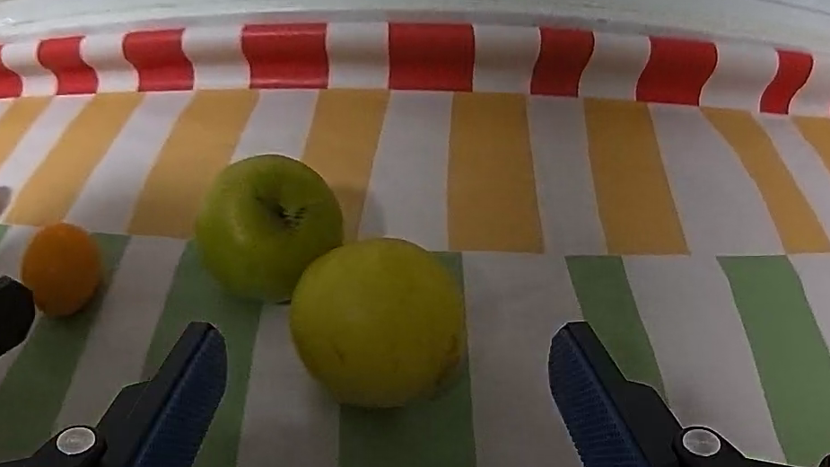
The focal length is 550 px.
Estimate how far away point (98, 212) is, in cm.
22.7
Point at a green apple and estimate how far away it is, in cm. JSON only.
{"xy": [269, 226], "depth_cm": 16.6}
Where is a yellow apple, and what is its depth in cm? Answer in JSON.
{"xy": [375, 322], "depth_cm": 13.9}
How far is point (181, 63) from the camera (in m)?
0.29
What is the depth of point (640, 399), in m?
0.08
